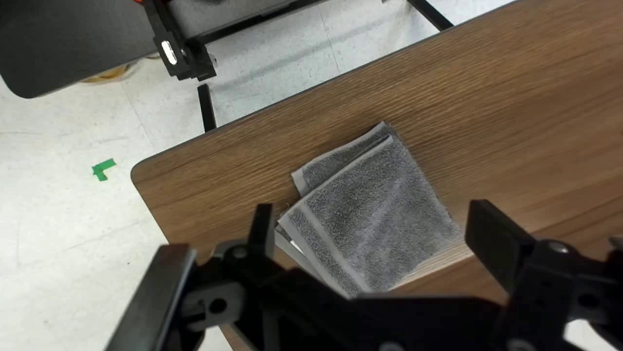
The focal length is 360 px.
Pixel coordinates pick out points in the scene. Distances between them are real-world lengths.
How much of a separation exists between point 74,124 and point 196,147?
34.92 inches

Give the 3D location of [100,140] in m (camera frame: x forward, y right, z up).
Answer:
(1.088, -0.645, 0.110)

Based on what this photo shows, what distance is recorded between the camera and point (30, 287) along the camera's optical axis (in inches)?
47.77

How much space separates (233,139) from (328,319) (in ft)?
1.131

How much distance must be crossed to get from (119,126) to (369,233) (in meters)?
0.941

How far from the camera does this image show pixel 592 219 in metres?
0.475

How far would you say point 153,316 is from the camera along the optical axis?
0.289 feet

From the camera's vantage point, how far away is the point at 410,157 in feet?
1.299

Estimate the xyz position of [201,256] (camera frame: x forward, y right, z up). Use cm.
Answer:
(44.8, -13.9, -9.9)

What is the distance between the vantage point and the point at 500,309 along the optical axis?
9.2 cm

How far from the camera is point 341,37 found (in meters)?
1.084

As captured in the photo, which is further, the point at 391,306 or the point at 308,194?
the point at 308,194

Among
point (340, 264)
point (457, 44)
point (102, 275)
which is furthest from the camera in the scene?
point (102, 275)

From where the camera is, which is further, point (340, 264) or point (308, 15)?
point (308, 15)

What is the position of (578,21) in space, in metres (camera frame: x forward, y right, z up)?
(0.392, 0.291, 0.170)

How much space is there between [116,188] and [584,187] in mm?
1189

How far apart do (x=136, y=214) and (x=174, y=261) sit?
119.5 centimetres

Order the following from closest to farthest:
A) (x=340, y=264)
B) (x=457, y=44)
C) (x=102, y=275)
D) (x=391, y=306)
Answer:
1. (x=391, y=306)
2. (x=457, y=44)
3. (x=340, y=264)
4. (x=102, y=275)

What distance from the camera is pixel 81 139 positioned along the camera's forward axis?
108.1 cm

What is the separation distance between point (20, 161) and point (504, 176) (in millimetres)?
1294

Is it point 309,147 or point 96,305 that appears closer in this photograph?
point 309,147

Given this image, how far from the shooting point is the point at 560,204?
0.465 meters

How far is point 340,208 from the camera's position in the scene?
431 millimetres
